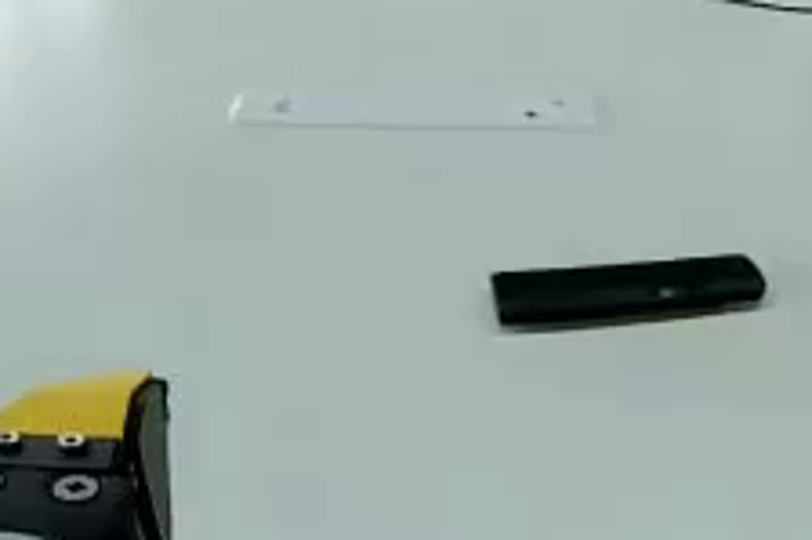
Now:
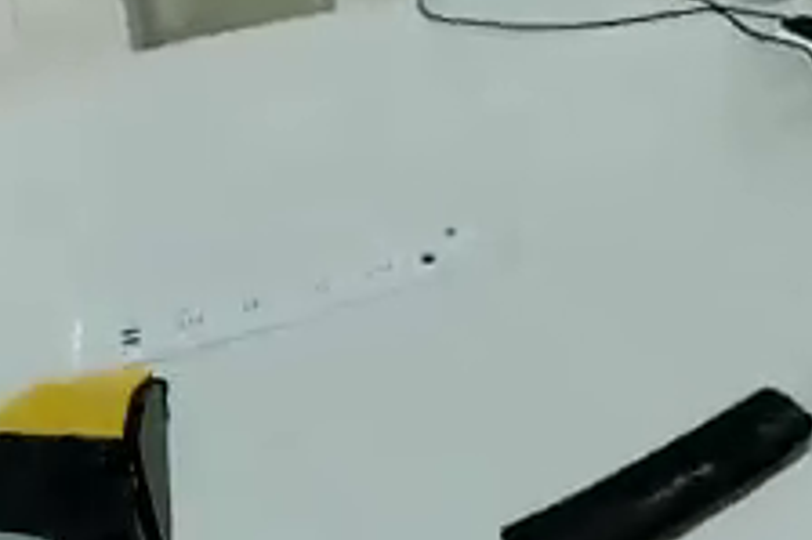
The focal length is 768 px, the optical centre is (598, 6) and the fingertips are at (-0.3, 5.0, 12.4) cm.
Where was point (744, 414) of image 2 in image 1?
[711, 265]
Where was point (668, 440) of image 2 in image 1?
[643, 261]
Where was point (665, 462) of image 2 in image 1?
[634, 273]
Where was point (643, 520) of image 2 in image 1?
[602, 304]
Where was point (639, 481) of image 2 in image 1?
[609, 278]
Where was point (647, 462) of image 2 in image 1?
[620, 268]
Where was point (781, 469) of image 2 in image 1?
[731, 310]
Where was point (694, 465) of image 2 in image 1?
[658, 285]
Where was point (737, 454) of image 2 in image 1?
[693, 288]
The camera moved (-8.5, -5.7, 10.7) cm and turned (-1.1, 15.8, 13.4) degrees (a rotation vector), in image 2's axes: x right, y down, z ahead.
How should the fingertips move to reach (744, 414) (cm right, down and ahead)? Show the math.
Match in image 1: (711, 265)
Lens distortion: large, but it mostly cancels out here
Corrected for the turn = (711, 265) rotated by (1.1, -15.8, -13.4) degrees = (554, 238)
Disparity in x = 554 − 744 = -190 px
Pixels from centre = 554 − 598 = -44 px
Depth = (focal length × move right − pixels from centre × move ahead) ÷ disparity = (768 × (-8.5) − (-44) × 10.7) ÷ (-190) = (-6528 − (-470.8)) ÷ (-190) = -6057.2 ÷ (-190) = 31.9 cm
Right of the camera ≈ 6.8 cm
Down from the camera ≈ 19.1 cm
Offset = (right, down, depth) − fingertips = (6.8, 19.1, 31.9) − (-0.3, 5.0, 12.4) = (7.1, 14.1, 19.5) cm
Between the fingers? no
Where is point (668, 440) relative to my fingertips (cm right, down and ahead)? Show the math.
Match in image 1: (643, 261)
Lens distortion: too large to triangulate
Depth by eye ≈ 31.8 cm
Right of the camera ≈ 3.3 cm
Down from the camera ≈ 20.3 cm
Offset = (right, down, depth) − fingertips = (3.3, 20.3, 31.8) − (-0.3, 5.0, 12.4) = (3.6, 15.3, 19.4) cm
Between the fingers? no
